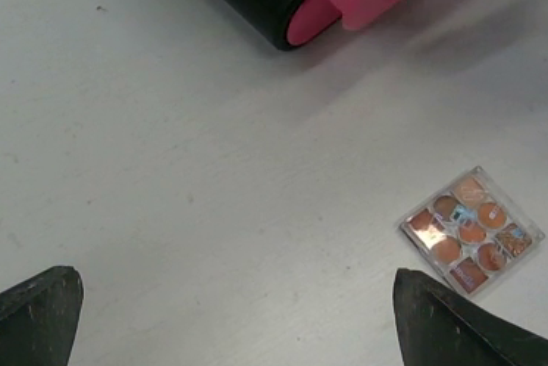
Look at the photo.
Q1. What lateral offset do the fingertips have to make up to be aligned with the square palette seen at (469, 230)? Answer in inches. Just the number. Use signs: + is right.
A1. 5.8

Q2. Compute the distance along the gripper's forward axis from the finger tips to the square palette seen at (469, 230). Answer in inches. Just the number.
A2. 6.1

